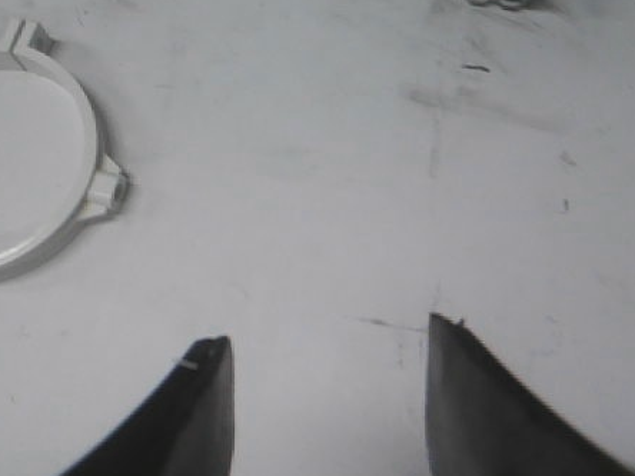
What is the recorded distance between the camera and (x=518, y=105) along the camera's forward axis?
1.199 feet

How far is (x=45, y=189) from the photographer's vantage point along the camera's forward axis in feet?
1.156

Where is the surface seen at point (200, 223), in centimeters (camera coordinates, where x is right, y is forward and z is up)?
(-5.8, 34.8, 0.7)

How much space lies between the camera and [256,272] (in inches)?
13.47

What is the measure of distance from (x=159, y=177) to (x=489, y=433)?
293 mm

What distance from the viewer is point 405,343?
334mm

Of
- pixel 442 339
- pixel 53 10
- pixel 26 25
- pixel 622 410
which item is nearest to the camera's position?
pixel 442 339

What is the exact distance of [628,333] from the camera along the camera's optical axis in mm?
334

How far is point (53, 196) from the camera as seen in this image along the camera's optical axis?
351 millimetres

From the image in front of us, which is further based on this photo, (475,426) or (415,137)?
(415,137)

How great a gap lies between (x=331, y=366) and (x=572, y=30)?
0.727ft

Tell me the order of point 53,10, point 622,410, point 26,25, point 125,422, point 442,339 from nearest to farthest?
1. point 125,422
2. point 442,339
3. point 622,410
4. point 26,25
5. point 53,10

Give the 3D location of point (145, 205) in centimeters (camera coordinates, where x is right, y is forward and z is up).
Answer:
(-8.6, 35.1, 1.6)

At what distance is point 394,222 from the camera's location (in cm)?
34.9

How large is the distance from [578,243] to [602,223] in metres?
0.017

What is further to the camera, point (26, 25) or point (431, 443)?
point (26, 25)

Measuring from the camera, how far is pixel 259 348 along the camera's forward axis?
0.333 metres

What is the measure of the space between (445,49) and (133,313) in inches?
8.30

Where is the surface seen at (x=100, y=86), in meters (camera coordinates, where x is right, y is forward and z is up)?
(-0.114, 0.367, 0.080)

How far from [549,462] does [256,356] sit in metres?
0.263

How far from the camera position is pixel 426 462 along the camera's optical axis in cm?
32.0

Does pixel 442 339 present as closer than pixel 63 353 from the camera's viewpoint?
Yes

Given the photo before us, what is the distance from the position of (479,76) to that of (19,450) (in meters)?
0.286
